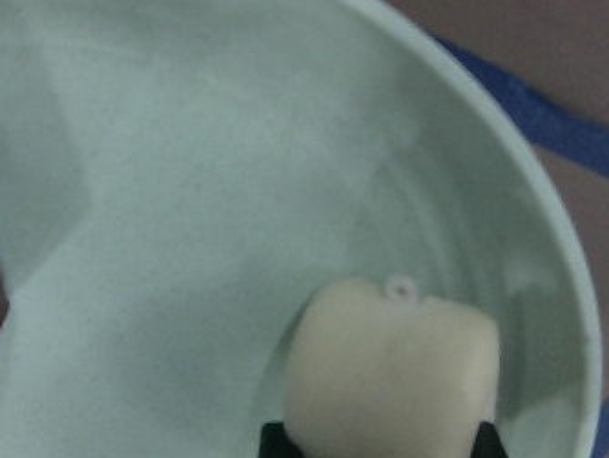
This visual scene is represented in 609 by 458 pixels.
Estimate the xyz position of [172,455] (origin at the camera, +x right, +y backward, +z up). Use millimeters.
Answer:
(-28, -184, -48)

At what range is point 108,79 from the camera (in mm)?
140

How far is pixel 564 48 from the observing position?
0.146 m

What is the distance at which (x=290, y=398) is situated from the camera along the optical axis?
15.3 centimetres

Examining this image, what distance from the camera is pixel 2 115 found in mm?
142

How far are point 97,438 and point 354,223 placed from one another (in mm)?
73

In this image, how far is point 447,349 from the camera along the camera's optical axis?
144 millimetres

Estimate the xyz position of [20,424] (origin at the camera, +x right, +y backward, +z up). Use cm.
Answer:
(-5.8, -17.7, -4.0)

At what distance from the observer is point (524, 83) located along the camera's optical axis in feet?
0.488

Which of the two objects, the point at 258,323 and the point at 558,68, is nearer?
the point at 558,68

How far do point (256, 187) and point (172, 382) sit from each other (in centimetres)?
4.8

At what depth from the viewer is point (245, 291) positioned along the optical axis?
164 mm

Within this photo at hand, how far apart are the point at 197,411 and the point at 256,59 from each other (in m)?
0.079

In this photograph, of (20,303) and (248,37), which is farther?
(20,303)

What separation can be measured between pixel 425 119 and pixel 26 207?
0.239 feet

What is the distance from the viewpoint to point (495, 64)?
0.147m

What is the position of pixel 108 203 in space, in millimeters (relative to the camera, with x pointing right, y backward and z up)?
(-35, -153, 5)

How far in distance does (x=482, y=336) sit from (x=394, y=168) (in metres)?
0.032

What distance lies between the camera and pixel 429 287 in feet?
0.535
